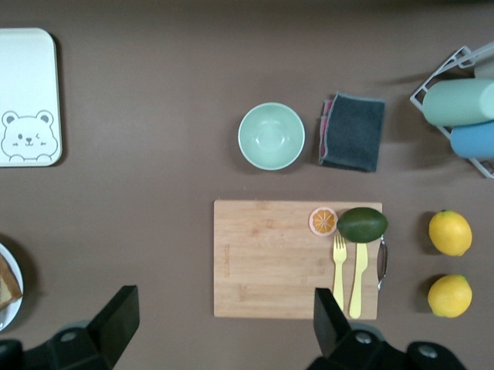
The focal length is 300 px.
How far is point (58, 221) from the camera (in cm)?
61.2
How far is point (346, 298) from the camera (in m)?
0.59
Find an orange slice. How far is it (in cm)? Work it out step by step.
Pixel: (323, 219)
Edges: (323, 207), (323, 236)
Apparent span = 236 - 207 = 29 px
True span ≈ 5.6 cm
Depth = focal length · true span / apparent span = 300 · 5.6 / 29 = 57.9 cm
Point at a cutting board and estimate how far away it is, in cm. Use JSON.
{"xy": [272, 262], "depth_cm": 59.2}
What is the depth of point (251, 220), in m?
0.59
